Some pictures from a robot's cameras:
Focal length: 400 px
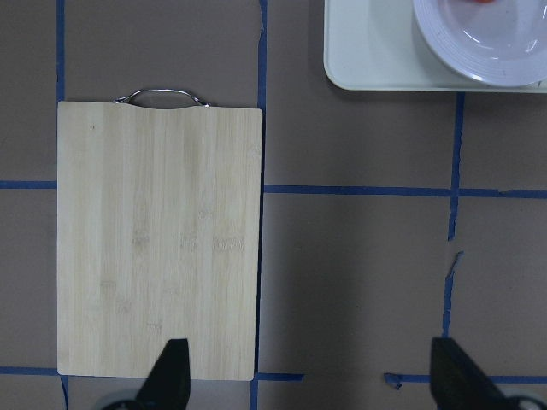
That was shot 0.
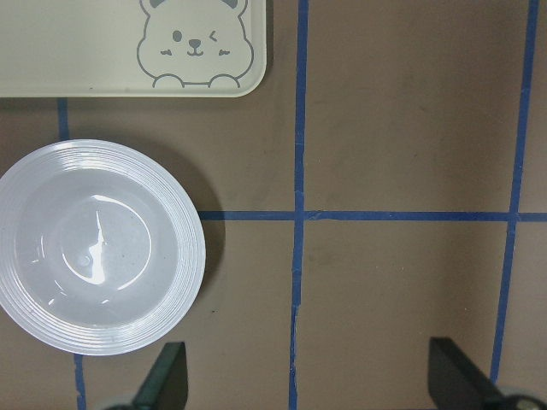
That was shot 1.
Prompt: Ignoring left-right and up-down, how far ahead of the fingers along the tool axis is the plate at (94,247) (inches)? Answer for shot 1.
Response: For the fingertips to be even with the plate at (94,247), the arm must advance 10.3 inches.

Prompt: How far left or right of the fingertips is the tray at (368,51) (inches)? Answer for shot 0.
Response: Relative to the jaws, the side-to-side position of the tray at (368,51) is 3.7 inches right.

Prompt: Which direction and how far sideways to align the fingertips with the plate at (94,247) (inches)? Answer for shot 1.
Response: The sideways correction needed to align the end effector with the plate at (94,247) is 8.1 inches left.

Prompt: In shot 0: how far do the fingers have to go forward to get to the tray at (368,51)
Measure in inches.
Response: The approach-axis offset between the TCP and the tray at (368,51) is 13.2 inches.

